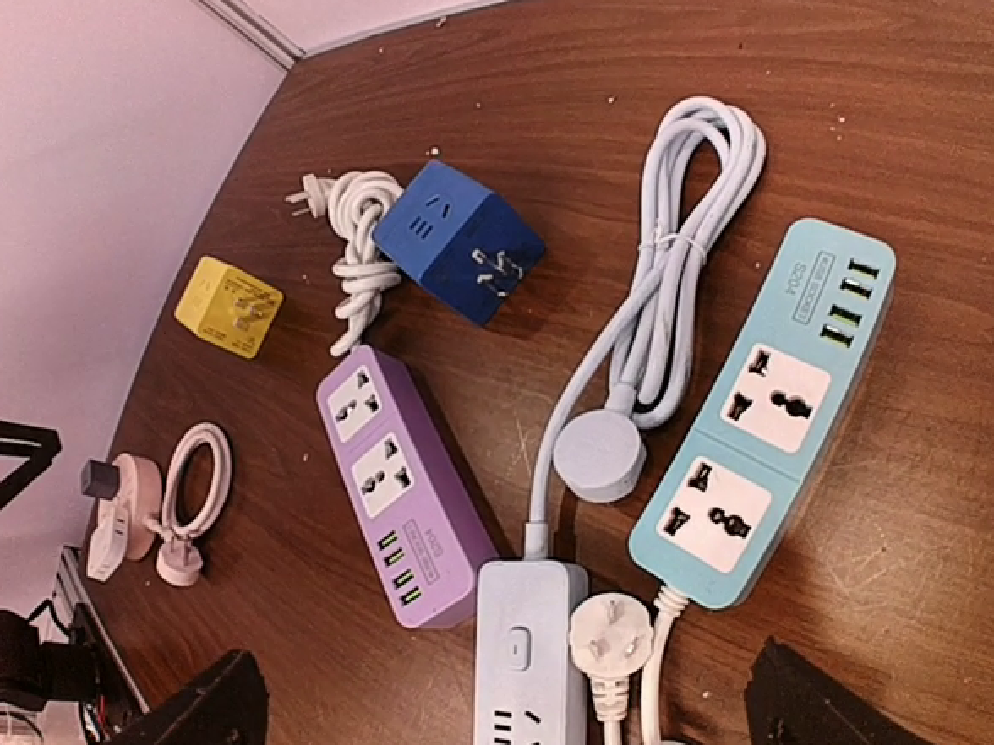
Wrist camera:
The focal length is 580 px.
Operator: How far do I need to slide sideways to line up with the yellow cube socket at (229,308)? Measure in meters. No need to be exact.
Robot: left: 0.21
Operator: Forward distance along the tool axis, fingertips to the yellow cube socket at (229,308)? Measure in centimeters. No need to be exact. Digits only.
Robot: 33
